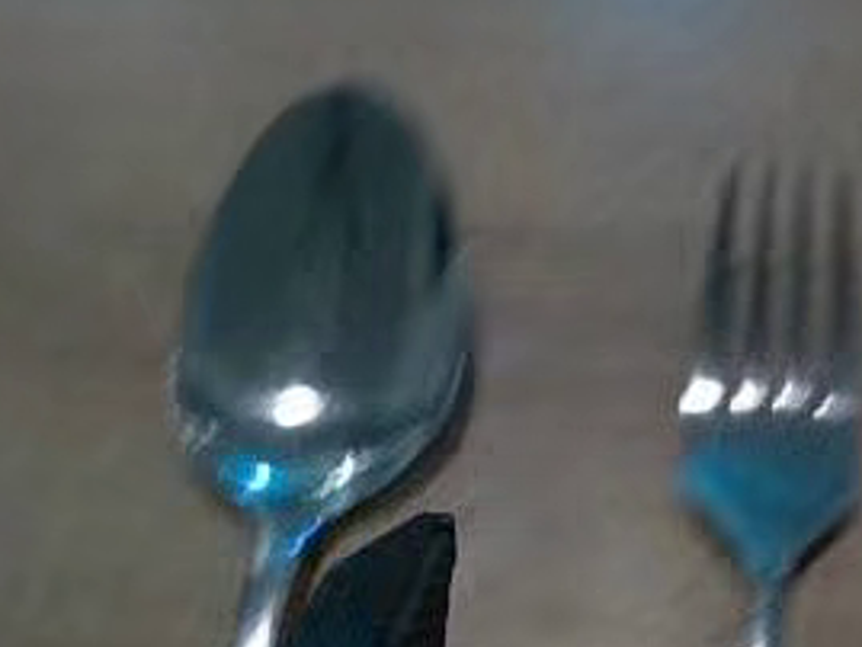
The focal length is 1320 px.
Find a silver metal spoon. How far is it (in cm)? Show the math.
Position in the image: (315, 321)
Edges: (174, 415), (473, 361)
Apparent size = sqrt((473 - 174)^2 + (415 - 361)^2) = 304 px
Physical size ≈ 3.6 cm
Distance from the camera = focal length * physical size / apparent size = 1320 * 3.6 / 304 = 15.6 cm
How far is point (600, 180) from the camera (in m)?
0.184
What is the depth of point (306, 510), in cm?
14.6
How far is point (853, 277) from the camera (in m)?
0.171
